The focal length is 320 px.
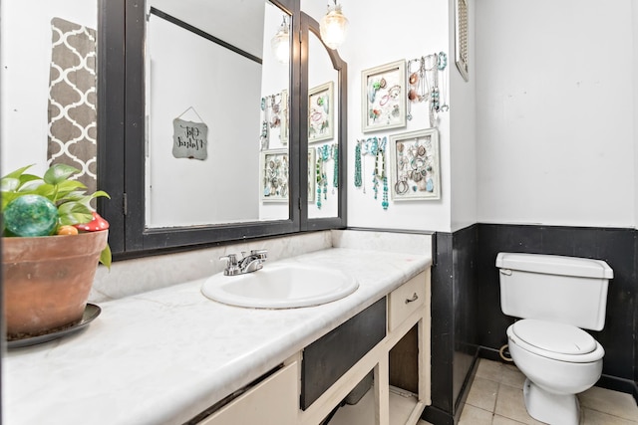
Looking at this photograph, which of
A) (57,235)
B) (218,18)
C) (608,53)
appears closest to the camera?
(57,235)

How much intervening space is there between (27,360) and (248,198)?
89 cm

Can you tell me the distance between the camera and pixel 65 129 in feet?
2.68

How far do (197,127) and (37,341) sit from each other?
763 millimetres

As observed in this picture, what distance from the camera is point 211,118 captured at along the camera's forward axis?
1.18 metres

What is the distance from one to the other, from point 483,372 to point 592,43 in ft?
6.51

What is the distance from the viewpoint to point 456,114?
162 centimetres

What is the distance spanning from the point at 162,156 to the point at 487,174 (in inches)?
74.7

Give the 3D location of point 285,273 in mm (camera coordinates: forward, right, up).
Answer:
(1272, -132, -240)

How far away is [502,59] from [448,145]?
3.30 ft

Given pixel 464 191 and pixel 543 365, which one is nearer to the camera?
pixel 543 365

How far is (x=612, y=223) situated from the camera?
1.75 m

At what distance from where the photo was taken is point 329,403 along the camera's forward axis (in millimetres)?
840

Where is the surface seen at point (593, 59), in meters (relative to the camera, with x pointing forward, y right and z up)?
(1.78, 1.52, 0.85)

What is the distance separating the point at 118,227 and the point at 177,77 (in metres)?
0.53

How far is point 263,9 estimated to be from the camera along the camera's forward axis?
1384 mm

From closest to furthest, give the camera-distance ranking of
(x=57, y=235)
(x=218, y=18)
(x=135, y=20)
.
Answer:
(x=57, y=235), (x=135, y=20), (x=218, y=18)

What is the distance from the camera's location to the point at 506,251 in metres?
2.01

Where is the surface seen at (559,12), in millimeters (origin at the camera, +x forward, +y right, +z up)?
(1868, 1396, 1162)

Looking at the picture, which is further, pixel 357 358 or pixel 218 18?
pixel 218 18

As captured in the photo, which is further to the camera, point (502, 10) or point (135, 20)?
point (502, 10)

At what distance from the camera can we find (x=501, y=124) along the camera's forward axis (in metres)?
2.03

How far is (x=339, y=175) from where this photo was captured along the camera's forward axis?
1.81m
